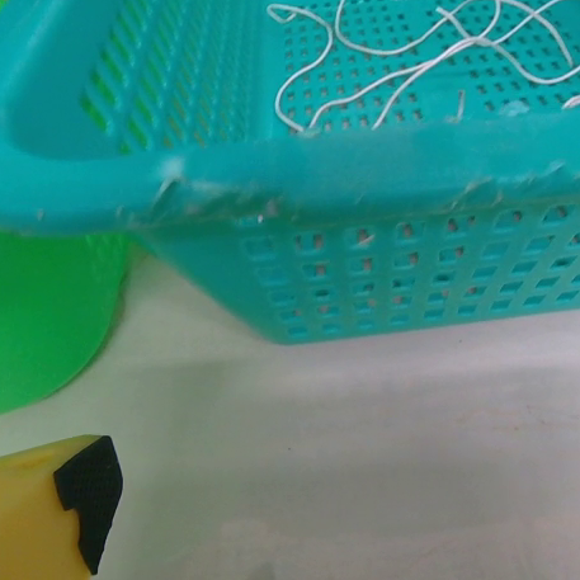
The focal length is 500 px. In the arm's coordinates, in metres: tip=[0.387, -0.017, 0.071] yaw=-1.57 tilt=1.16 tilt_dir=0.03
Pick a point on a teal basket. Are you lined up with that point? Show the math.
Teal basket: pixel (112, 98)
Spot straight below the gripper: (379, 535)
Offset right in the image: about -0.060 m
Offset up in the image: about 0.078 m
Image right, in the arm's axes = (cos(yaw), sin(yaw)) = (cos(-1.57), sin(-1.57)) = (0.001, -1.000)
Image up, in the arm's axes = (-sin(yaw), cos(yaw)) = (1.000, 0.001)
Move = offset right * image right + offset up * image up = -0.060 * (0.001, -1.000) + 0.078 * (1.000, 0.001) = (0.078, 0.060) m
Target = tip + move = (0.387, -0.017) + (0.078, 0.060) = (0.465, 0.043) m
Distance to move = sqrt(0.078^2 + 0.060^2) = 0.098 m
Lined up (within 0.02 m)? 0.098 >= 0.02, so no
